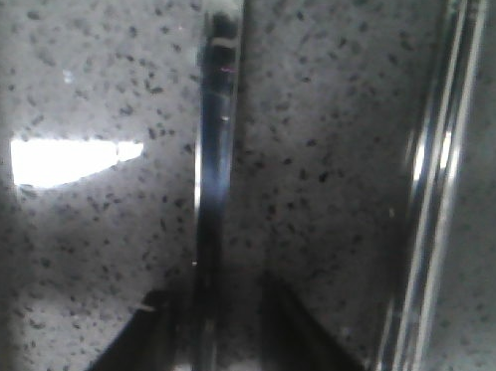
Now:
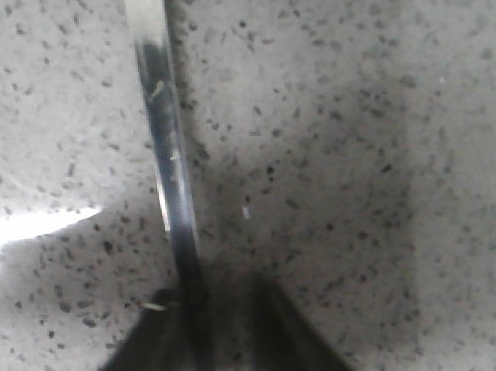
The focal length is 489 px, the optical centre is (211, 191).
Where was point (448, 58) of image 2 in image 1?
out of view
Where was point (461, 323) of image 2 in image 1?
out of view
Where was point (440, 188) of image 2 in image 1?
out of view
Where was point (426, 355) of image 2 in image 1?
out of view
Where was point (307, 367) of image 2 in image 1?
on the gripper
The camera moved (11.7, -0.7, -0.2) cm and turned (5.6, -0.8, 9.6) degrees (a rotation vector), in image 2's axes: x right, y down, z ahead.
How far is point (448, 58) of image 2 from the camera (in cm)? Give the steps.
In image 1: out of view, so can't triangulate
Depth by eye ~ 11.6 cm
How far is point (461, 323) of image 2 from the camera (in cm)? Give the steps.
In image 1: out of view, so can't triangulate
Depth by eye ~ 12.9 cm
